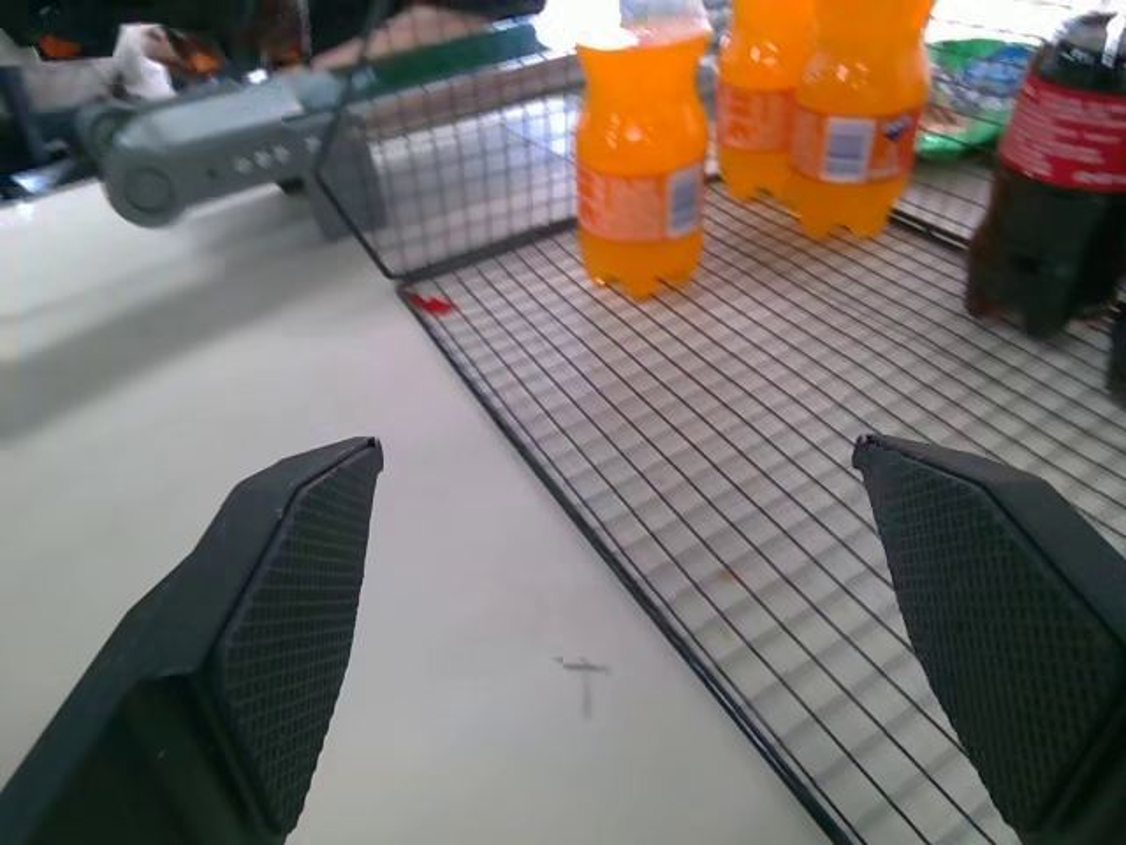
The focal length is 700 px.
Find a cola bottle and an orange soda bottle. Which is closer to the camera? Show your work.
Cola bottle: at (1049, 242), depth ≈ 26.8 cm
Orange soda bottle: at (866, 83), depth ≈ 32.6 cm
Compare the depths: 26.8 < 32.6
Closer to the camera: cola bottle
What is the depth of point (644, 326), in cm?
33.6
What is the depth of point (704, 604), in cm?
22.0
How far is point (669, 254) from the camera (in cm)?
33.6
